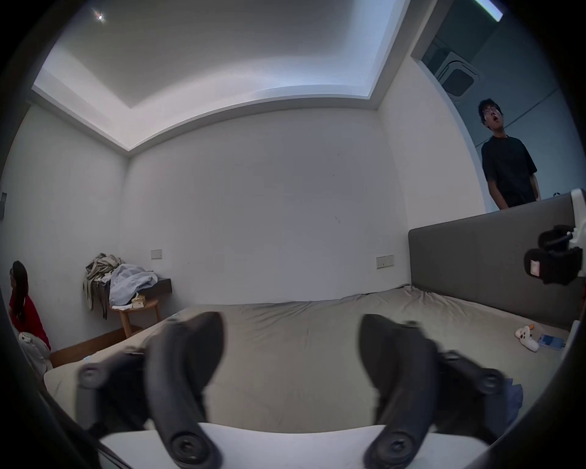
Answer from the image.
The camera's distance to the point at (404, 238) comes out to 1.34 m.
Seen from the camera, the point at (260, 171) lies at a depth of 1.44 m.
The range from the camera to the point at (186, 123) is 1.39 m.
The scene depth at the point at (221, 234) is 1.41 m.
